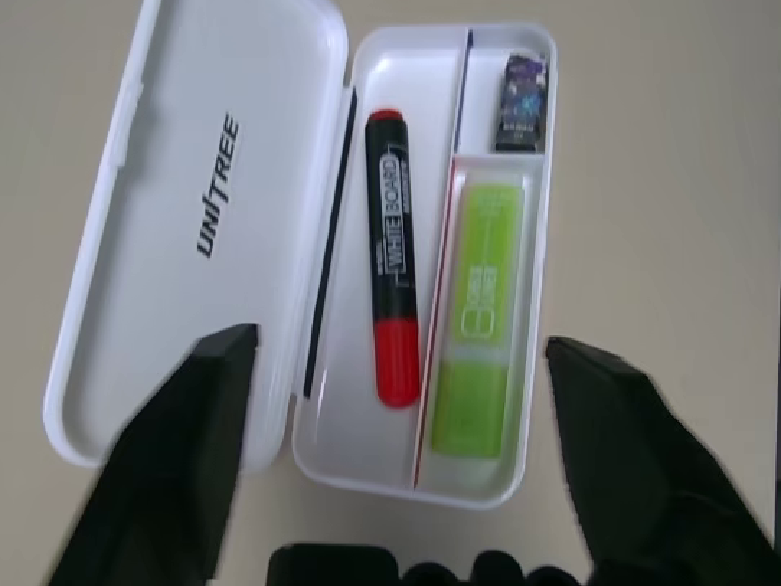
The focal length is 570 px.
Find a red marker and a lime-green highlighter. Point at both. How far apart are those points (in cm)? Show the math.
Red marker: pixel (386, 131), depth ≈ 23.7 cm
Lime-green highlighter: pixel (470, 406), depth ≈ 20.8 cm
Difference in the image plane ≈ 11.5 cm
Depth difference = 23.7 − 20.8 = 2.9 cm
Distance = √(difference in the image plane² + depth difference²) = √(11.5² + 2.9²) = 11.9 cm
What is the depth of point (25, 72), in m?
0.314
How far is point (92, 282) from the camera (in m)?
0.166
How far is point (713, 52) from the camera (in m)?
0.229
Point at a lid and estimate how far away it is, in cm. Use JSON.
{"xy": [213, 176], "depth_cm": 20.4}
